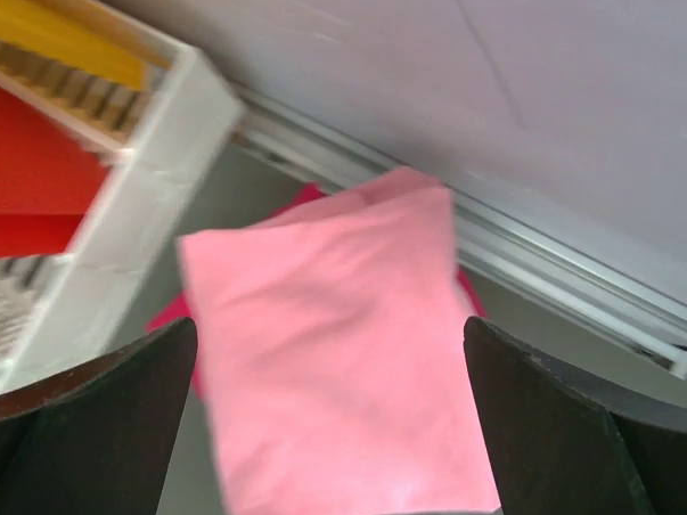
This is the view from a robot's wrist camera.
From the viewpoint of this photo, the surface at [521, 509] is 4.0 in away.
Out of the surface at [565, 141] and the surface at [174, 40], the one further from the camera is the surface at [174, 40].
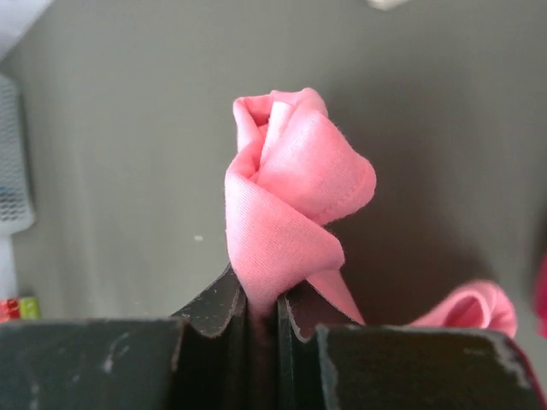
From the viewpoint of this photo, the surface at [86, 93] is 18.6 in away.
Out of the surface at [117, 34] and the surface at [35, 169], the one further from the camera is the surface at [35, 169].
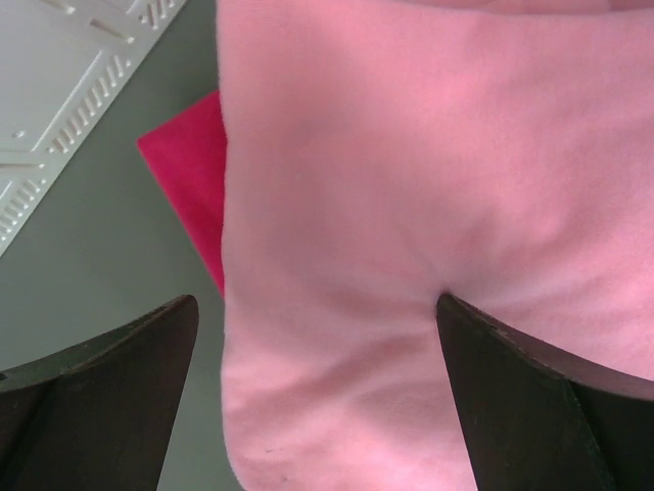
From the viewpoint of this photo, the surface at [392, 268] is 5.6 in away.
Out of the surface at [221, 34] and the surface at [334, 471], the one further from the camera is the surface at [334, 471].
